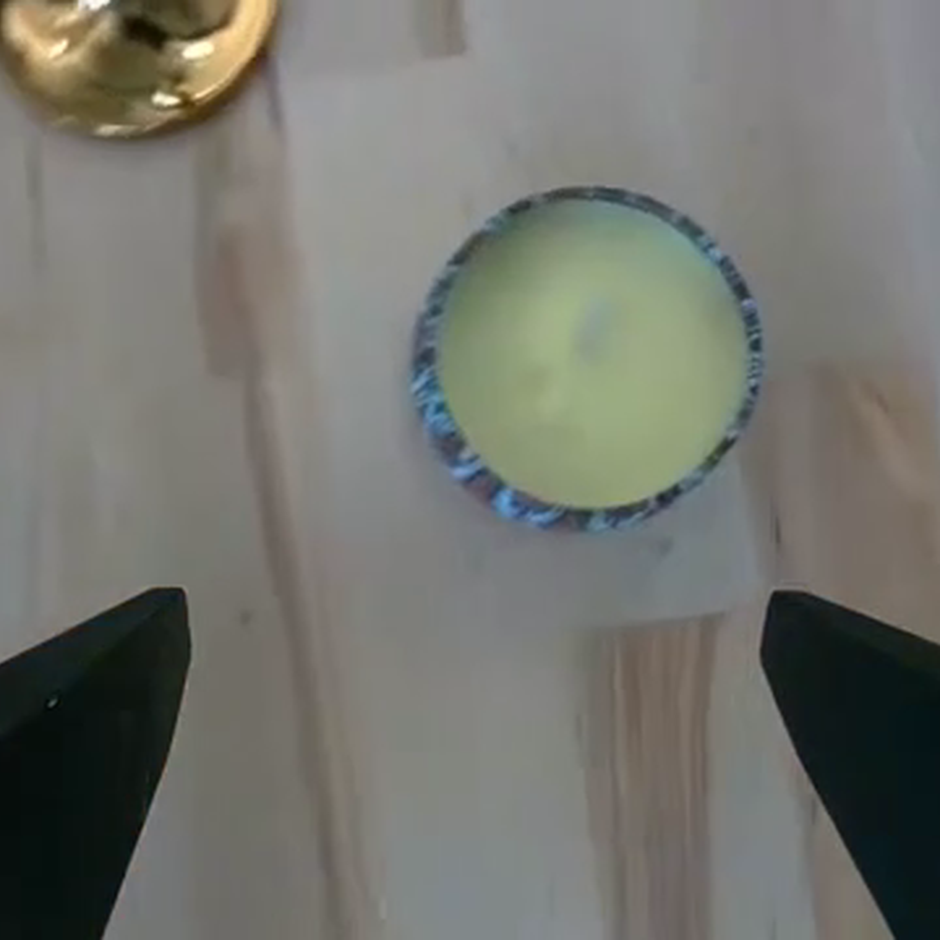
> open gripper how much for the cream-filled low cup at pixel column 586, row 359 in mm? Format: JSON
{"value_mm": 63}
